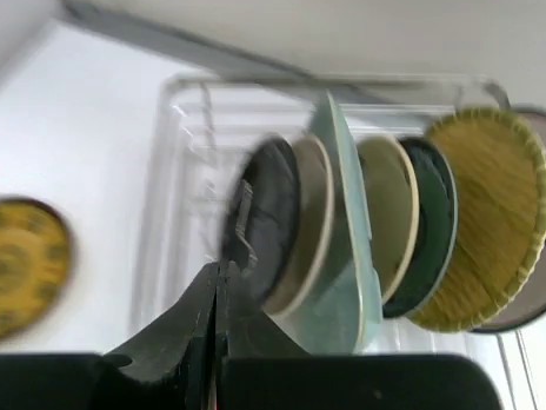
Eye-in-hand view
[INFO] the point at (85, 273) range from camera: 17.1 inches
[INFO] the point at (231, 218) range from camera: 15.9 inches
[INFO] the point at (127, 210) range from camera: 18.5 inches
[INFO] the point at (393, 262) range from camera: 12.4 inches
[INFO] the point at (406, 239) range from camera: 12.2 inches
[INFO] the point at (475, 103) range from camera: 17.1 inches
